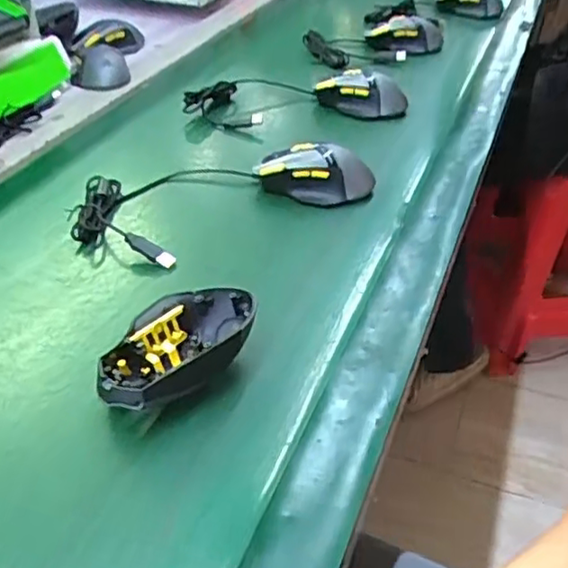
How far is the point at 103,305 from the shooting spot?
507 millimetres

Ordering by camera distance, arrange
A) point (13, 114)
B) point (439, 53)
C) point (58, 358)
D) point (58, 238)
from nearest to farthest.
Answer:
point (58, 358) < point (58, 238) < point (13, 114) < point (439, 53)

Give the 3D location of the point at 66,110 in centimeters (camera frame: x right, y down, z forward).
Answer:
(-25.5, -20.3, 77.7)

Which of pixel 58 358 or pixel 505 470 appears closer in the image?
pixel 58 358

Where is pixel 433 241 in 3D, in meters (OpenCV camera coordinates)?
(0.132, -0.037, 0.569)

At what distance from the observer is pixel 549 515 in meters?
1.14

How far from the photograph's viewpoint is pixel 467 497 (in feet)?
3.92

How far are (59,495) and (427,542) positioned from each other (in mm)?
926

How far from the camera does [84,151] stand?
772mm

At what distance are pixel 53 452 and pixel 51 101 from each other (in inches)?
20.37

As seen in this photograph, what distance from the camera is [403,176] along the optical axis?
879mm

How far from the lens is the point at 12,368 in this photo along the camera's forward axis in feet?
1.47

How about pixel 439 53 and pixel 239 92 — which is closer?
pixel 239 92

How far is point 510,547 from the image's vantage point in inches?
42.57

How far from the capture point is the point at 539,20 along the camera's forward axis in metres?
1.29

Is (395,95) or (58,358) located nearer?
(58,358)

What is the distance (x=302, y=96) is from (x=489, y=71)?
309 millimetres

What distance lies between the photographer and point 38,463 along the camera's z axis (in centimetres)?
39.0

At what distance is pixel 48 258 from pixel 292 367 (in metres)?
0.24

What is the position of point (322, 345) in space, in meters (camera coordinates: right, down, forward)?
(0.029, 0.045, 0.475)

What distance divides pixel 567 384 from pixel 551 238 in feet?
1.10

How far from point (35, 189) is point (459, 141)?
46.5 centimetres

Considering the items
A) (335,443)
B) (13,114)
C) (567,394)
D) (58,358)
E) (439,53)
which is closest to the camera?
(335,443)
